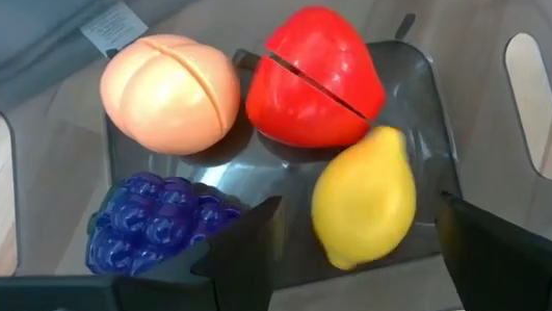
<question>How far does the smooth yellow plastic lemon seen at (363, 199) sit to either side of the jaws?</question>
<answer>Right: 0.4 cm.</answer>
<question>What distance along the pointing axis separates the jaws from the smooth yellow plastic lemon seen at (363, 199)?</question>
<answer>2.0 cm.</answer>
